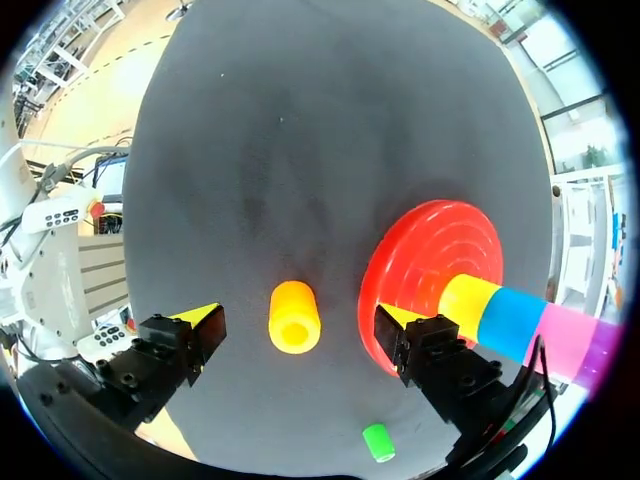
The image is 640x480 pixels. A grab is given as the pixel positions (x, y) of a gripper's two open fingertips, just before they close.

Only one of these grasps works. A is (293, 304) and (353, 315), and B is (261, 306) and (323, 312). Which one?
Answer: B

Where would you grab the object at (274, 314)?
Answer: [[255, 310], [330, 307]]

